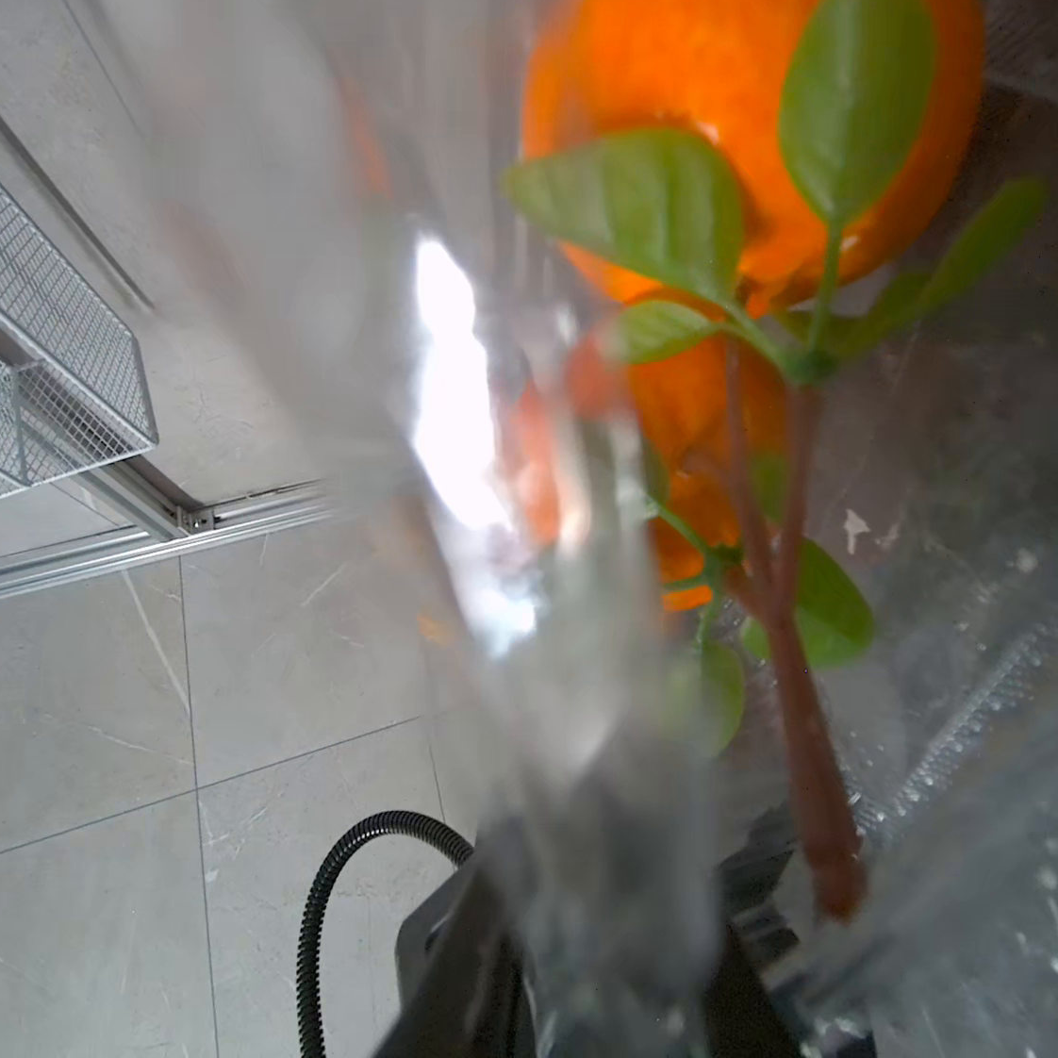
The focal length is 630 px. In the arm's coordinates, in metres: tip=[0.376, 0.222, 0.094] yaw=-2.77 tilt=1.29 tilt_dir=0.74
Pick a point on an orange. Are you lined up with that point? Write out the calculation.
Orange: pixel (674, 26)
Where the gripper would land, going straight down: (1044, 699)
Error right in the picture ~ -0.066 m
Error up in the picture ~ 0.082 m
Picture right, in the arm's axes = (cos(yaw), sin(yaw)) = (cos(-2.77), sin(-2.77)) = (-0.932, -0.363)
Picture up, in the arm's axes = (-sin(yaw), cos(yaw)) = (0.363, -0.932)
Move = error right * picture right + error up * picture up = -0.066 * (-0.932, -0.363) + 0.082 * (0.363, -0.932) = (0.091, -0.052) m
Target = tip + move = (0.376, 0.222) + (0.091, -0.052) = (0.467, 0.170) m
Length of the move = sqrt(0.091**2 + (-0.052)**2) = 0.105 m
Lined up (within 0.02 m)? 0.105 >= 0.02, so no
